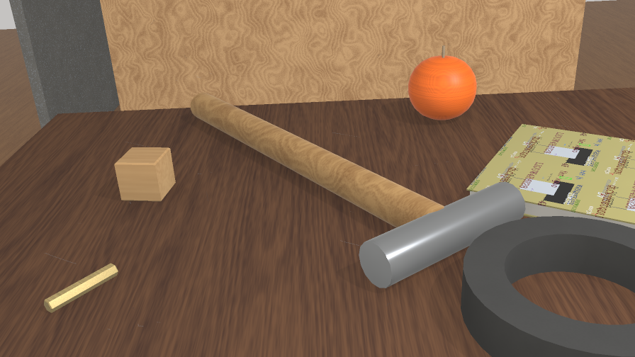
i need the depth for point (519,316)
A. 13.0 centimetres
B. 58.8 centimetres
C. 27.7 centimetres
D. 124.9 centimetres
C
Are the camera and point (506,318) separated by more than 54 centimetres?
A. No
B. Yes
A
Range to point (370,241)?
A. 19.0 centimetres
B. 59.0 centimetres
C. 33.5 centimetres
C
